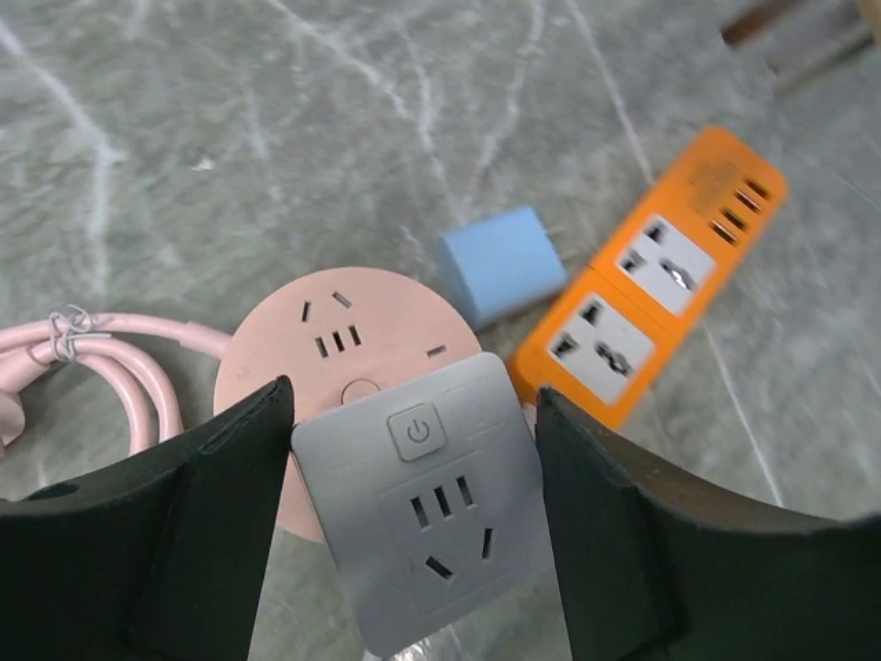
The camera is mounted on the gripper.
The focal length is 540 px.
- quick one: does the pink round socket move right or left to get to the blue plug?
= right
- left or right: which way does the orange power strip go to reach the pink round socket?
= left
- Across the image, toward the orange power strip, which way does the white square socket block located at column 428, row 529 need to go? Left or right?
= right
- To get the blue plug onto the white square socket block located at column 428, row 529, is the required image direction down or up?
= down
